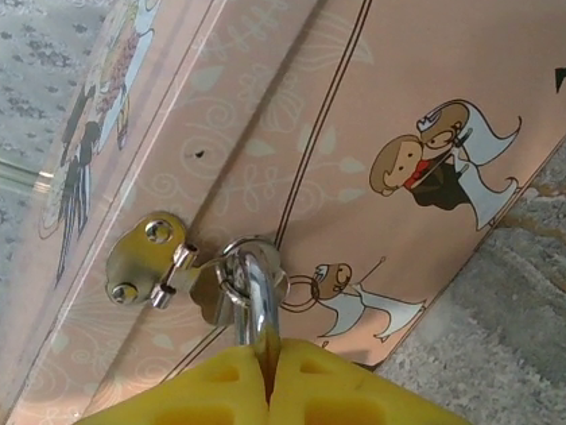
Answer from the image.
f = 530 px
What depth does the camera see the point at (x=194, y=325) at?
about 11.5 cm
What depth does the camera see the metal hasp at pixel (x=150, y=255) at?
about 9.9 cm
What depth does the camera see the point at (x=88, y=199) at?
about 12.1 cm
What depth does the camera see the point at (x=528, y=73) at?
about 10.7 cm
